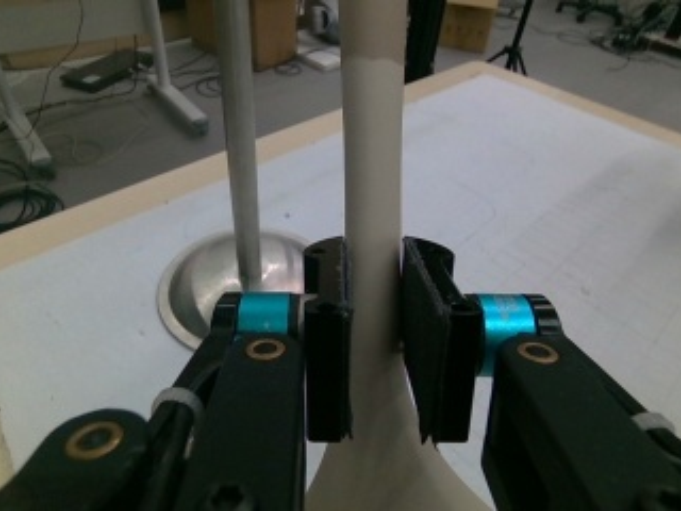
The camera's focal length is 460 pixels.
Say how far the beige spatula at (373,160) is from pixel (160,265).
34.4 cm.
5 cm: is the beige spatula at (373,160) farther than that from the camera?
Yes.
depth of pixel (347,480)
10.9 cm.
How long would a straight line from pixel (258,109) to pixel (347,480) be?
206.9 cm.
